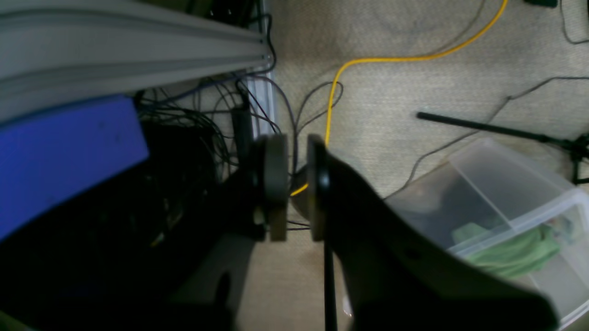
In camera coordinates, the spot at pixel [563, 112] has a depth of 62 centimetres.
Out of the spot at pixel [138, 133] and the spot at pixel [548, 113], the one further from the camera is the spot at pixel [548, 113].
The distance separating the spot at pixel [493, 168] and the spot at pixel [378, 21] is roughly 43 centimetres.
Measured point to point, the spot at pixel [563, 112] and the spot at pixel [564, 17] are 22 centimetres apart.
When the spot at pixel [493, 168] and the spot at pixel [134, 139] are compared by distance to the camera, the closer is the spot at pixel [134, 139].
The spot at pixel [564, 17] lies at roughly 54 centimetres from the camera.
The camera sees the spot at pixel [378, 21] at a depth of 57 centimetres.
